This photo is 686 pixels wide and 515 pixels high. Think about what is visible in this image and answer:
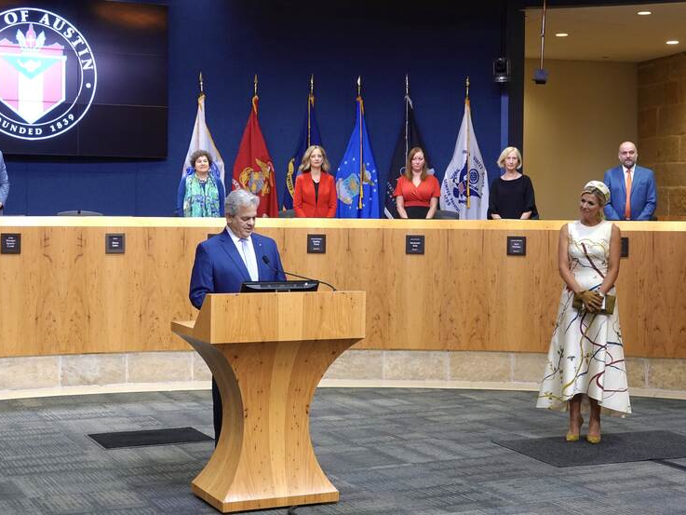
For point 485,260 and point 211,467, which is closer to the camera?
point 211,467

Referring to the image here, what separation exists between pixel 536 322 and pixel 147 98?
4877 mm

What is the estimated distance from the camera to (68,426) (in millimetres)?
6379

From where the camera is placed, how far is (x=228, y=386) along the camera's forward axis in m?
4.70

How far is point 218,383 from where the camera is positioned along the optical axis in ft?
15.9

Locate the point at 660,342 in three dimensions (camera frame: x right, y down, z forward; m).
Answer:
(2.39, 0.64, 8.03)

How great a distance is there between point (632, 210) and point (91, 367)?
4495 millimetres

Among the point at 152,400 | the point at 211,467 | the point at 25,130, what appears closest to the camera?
the point at 211,467

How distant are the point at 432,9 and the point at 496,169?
6.30ft

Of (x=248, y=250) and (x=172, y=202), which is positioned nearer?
(x=248, y=250)

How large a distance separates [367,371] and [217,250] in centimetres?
342

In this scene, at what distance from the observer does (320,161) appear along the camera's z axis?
30.3 ft

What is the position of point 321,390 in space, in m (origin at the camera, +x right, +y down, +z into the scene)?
(-0.16, 0.99, 7.93)

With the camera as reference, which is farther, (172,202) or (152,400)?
(172,202)

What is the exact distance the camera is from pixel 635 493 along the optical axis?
4.94m

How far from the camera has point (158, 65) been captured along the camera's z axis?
10.9m

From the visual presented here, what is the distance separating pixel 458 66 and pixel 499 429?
631cm

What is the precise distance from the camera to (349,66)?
11.7m

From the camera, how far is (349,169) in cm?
1152

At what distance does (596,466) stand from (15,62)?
7179mm

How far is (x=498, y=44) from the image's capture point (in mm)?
11943

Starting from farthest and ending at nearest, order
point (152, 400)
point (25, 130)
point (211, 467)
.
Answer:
point (25, 130) → point (152, 400) → point (211, 467)

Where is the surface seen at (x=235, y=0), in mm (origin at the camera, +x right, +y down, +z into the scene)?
(-1144, -2723, 11297)
